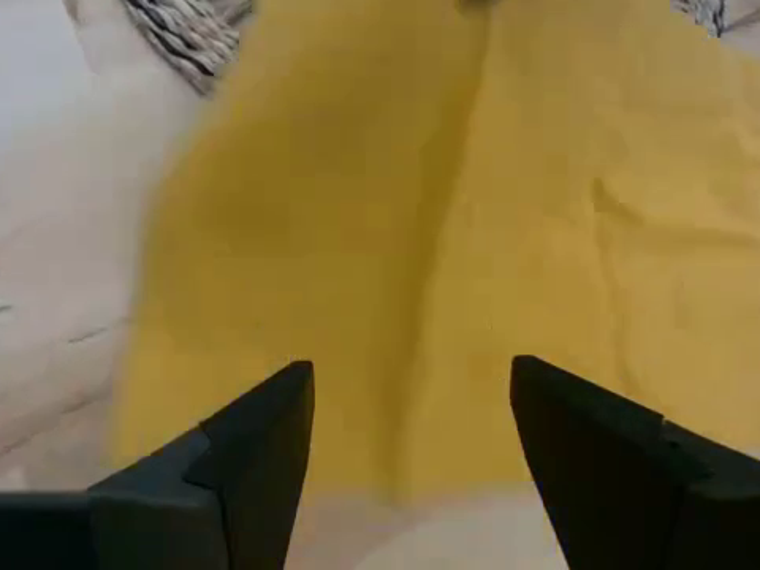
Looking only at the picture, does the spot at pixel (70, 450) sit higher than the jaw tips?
No.
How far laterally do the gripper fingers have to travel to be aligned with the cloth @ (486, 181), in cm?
From here, 4.5 cm to the right.
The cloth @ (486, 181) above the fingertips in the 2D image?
Yes.
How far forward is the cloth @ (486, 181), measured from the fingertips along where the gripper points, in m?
It's 0.151 m.
